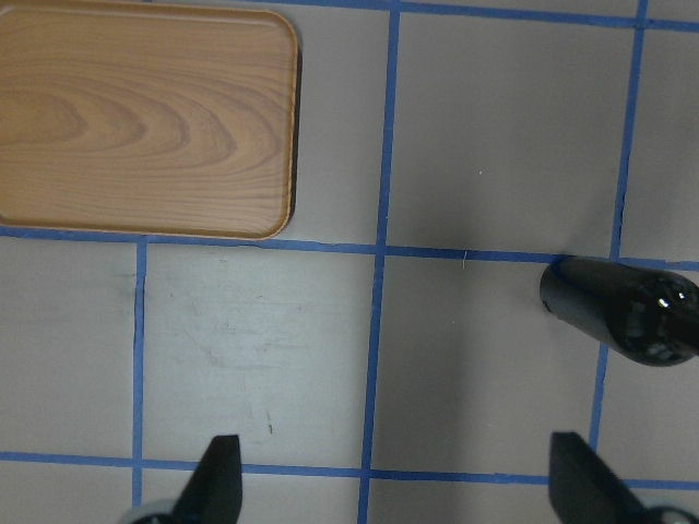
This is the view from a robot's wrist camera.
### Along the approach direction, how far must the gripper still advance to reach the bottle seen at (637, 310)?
19.2 centimeters

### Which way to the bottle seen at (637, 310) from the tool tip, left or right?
Right

